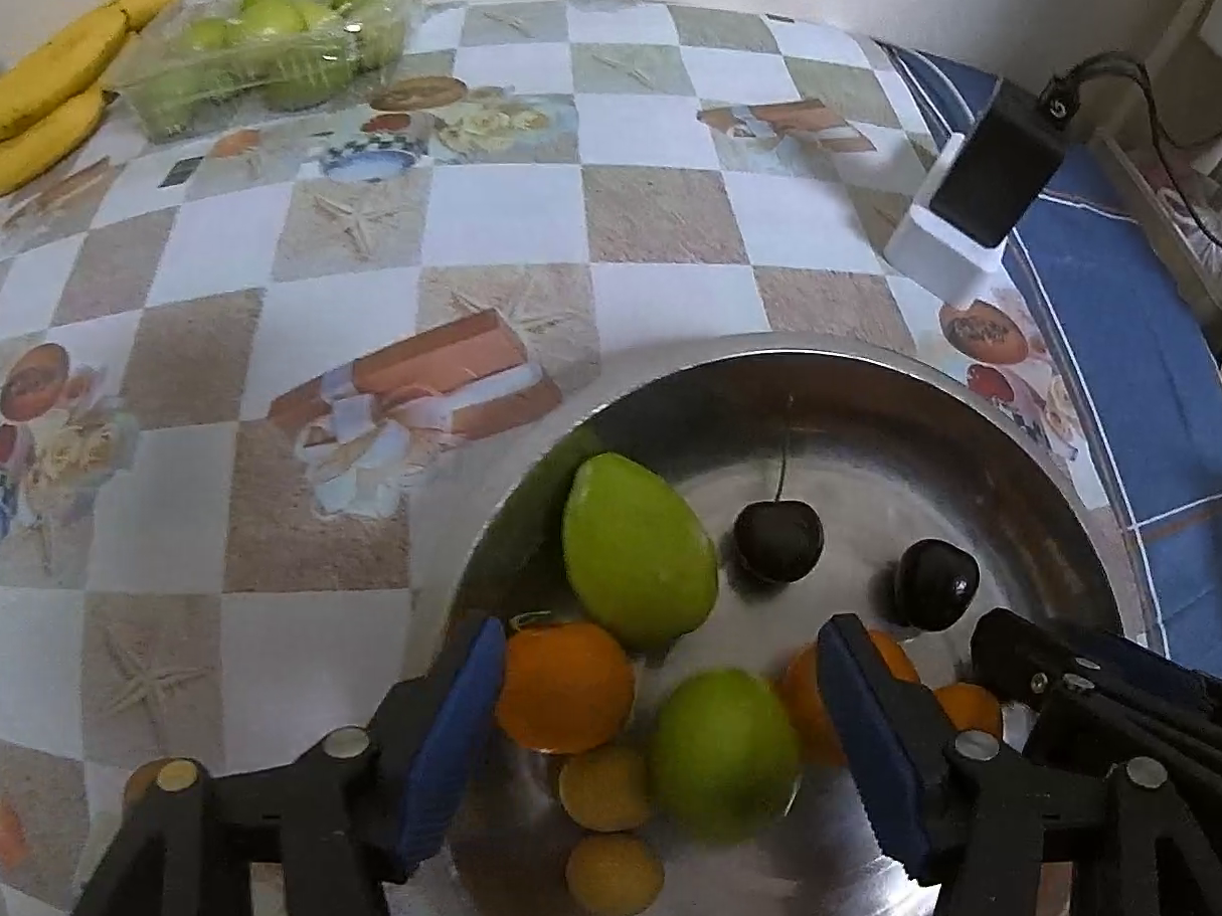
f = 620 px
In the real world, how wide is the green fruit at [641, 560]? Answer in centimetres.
I'd put it at 3.7 cm.
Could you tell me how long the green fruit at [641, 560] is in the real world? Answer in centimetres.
I'd guess 5.2 cm.
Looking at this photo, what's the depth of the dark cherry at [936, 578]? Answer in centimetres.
It's roughly 17.7 cm from the lens.
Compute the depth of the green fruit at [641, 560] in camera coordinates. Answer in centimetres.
15.4 cm.
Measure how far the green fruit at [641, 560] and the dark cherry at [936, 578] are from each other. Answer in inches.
My estimate is 3.8 in.
